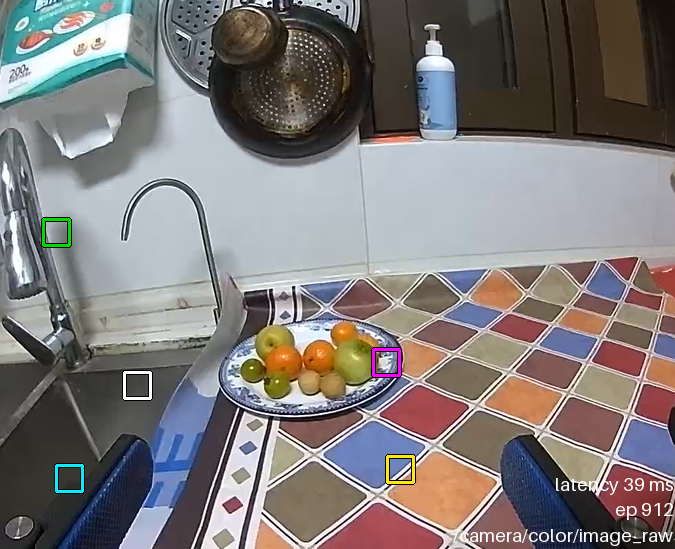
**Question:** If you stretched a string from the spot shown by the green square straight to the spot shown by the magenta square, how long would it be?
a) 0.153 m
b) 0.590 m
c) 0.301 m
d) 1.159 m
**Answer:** b

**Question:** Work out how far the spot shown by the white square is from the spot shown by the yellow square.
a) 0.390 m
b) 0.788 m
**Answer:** a

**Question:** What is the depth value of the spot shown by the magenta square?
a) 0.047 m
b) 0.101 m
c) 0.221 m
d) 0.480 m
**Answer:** d

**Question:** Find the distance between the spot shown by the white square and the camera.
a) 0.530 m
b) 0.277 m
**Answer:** a

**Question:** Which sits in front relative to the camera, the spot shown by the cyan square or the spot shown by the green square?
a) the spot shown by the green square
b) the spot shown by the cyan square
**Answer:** b

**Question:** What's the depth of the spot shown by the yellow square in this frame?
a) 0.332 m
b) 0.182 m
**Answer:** a

